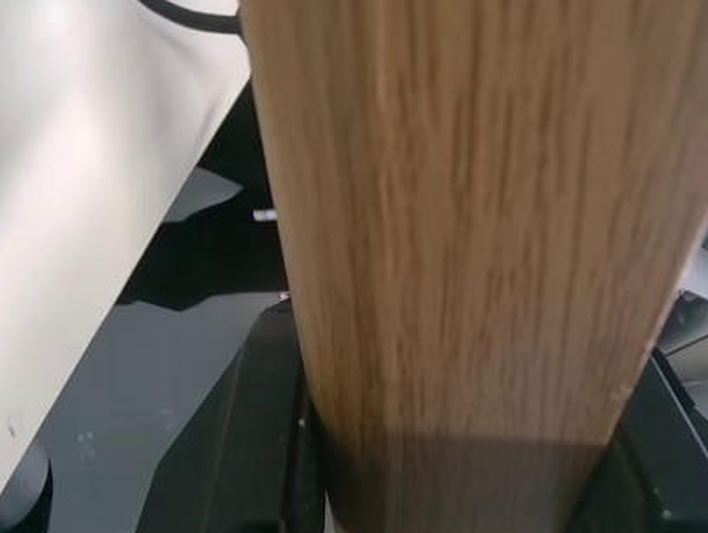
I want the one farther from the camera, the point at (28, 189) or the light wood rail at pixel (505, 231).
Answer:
point at (28, 189)
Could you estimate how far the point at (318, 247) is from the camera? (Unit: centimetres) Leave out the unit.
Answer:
5.2
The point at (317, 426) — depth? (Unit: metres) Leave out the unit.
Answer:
0.068
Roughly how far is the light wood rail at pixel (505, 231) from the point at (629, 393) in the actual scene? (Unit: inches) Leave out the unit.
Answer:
0.8
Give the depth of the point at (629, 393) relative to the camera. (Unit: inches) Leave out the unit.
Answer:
2.3
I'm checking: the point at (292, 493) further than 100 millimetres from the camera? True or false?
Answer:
false
